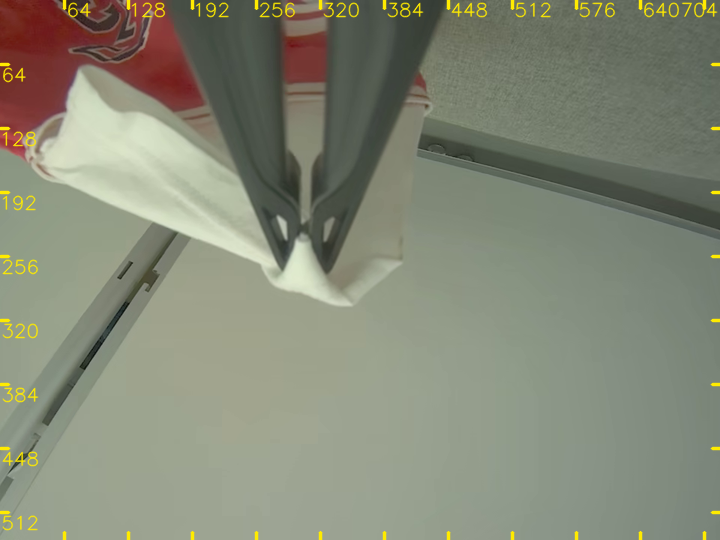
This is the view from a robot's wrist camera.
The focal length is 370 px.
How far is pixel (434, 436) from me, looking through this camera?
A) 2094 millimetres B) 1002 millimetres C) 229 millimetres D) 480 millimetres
D
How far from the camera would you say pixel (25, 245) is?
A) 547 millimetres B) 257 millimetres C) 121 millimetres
A
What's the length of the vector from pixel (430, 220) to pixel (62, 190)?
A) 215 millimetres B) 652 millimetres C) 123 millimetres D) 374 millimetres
B
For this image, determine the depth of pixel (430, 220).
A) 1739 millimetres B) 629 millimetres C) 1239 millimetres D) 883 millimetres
B
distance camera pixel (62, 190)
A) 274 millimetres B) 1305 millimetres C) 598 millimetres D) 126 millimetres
C
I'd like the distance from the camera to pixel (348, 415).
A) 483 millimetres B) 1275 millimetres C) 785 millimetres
A
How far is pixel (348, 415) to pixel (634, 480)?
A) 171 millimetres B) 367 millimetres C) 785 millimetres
B
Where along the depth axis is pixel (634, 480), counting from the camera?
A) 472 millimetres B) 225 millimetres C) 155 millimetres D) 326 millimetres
A
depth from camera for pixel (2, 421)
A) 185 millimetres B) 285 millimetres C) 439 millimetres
C
